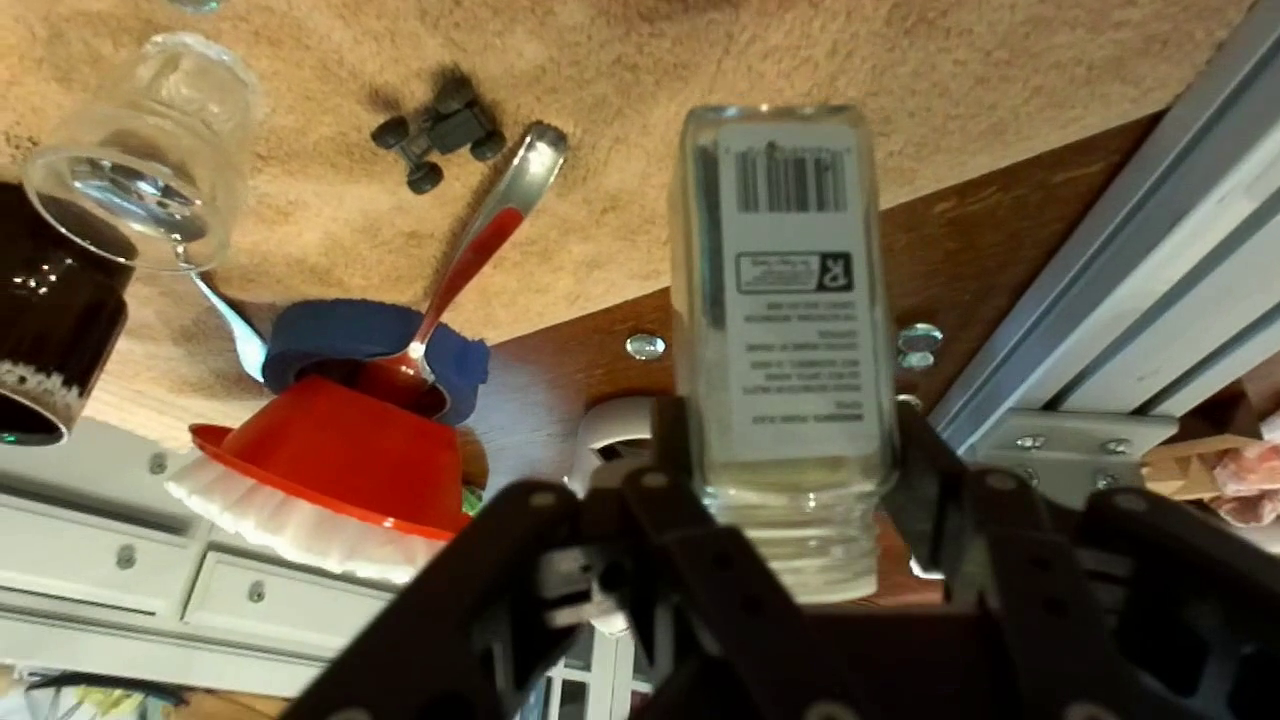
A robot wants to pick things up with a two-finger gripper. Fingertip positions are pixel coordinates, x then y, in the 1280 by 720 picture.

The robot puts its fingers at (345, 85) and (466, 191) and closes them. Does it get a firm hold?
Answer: Yes

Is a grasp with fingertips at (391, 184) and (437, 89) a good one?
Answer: No

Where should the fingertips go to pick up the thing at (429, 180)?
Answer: [[365, 75], [460, 195]]

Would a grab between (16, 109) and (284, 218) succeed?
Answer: Yes

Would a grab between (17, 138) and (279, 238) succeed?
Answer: Yes

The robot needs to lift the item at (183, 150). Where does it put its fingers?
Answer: [[30, 123], [272, 223]]

